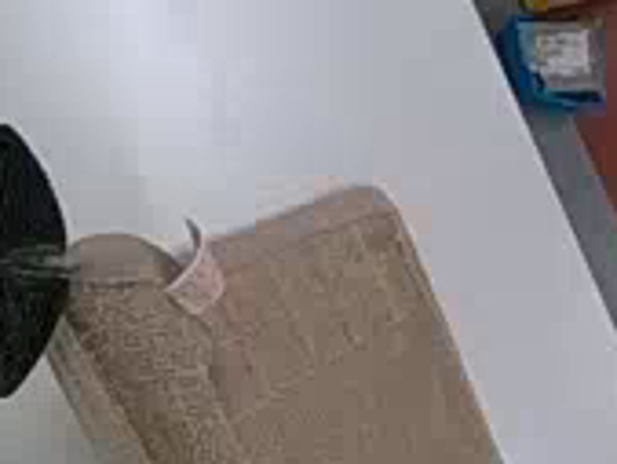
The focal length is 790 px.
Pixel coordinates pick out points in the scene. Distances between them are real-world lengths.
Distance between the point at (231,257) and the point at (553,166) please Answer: 182.0 cm
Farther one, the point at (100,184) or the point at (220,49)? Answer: The point at (220,49)
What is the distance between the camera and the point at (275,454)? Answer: 33.4 cm
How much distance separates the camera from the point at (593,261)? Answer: 202.8 cm
